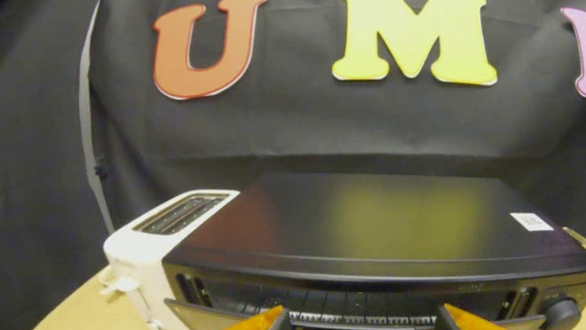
Can you see the black toaster oven?
Answer: yes
What distance is the spot at (558,185) from the camera at in cm? Tell me briefly.
Answer: Close to 45.6 centimetres.
what is distance of the spot at (577,296) to the camera
Answer in cm. Tell me briefly.
Answer: I'd estimate 10.9 centimetres.
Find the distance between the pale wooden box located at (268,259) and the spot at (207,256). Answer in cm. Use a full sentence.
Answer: The camera can't see the pale wooden box from here.
Is a dark round knob in the frame?
Answer: yes
